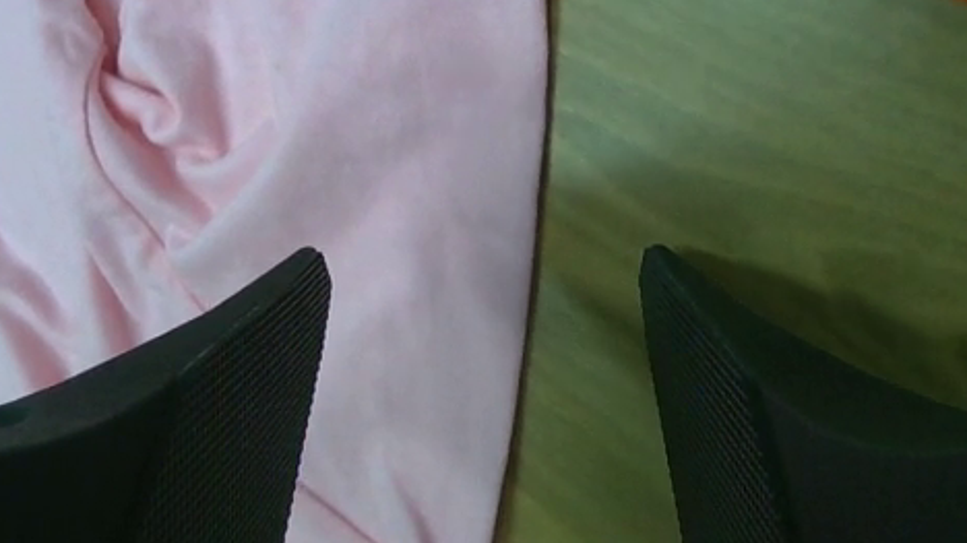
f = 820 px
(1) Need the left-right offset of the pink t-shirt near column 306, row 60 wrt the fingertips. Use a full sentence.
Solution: The lateral offset of the pink t-shirt near column 306, row 60 from the gripper fingertips is 4.4 centimeters to the left.
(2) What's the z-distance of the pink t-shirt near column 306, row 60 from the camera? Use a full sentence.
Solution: From where the picture was taken, the pink t-shirt near column 306, row 60 is about 19.7 centimeters away.
